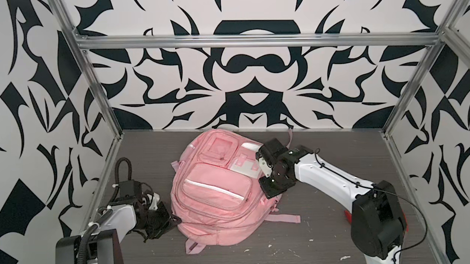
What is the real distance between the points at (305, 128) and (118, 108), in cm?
81.3
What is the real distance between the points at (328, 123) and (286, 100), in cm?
23.5
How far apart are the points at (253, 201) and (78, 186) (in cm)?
62.4
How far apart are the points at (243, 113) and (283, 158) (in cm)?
56.7
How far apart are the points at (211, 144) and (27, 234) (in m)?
0.61
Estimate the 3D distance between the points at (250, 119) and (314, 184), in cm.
64.9
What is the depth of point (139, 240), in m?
0.75
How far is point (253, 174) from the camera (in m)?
0.98
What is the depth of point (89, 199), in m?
1.08
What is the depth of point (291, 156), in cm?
70.1
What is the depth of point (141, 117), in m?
1.24
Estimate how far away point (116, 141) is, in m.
1.28
